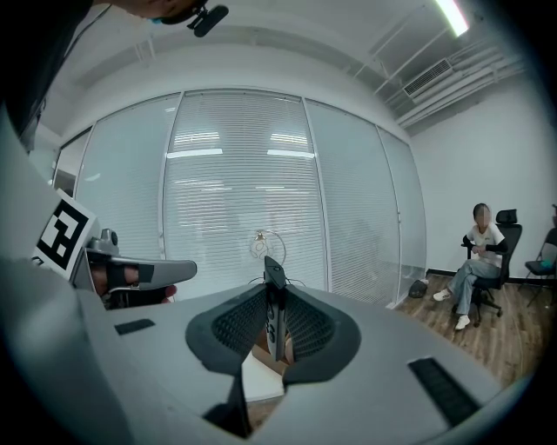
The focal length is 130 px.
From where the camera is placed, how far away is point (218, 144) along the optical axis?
800 millimetres

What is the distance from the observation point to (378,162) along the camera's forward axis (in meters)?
1.172

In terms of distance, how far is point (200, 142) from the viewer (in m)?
0.768

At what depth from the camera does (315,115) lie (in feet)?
3.352

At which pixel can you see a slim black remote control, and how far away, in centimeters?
(275, 320), 9.7 centimeters

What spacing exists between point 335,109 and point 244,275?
1780mm

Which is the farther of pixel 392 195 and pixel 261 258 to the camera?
pixel 392 195

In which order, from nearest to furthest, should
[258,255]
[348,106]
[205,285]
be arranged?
[258,255] → [205,285] → [348,106]

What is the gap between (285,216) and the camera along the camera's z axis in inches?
34.70

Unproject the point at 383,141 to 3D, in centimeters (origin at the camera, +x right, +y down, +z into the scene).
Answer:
(134.4, -102.0, 125.8)

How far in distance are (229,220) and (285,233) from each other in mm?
375

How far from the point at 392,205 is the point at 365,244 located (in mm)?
636

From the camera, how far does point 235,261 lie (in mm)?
777

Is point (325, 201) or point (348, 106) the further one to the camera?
point (348, 106)

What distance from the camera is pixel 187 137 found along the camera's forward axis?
744mm

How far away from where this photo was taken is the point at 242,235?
0.803m

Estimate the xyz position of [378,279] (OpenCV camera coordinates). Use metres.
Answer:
(0.995, 0.583, 1.060)

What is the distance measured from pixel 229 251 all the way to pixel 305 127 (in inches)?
45.07
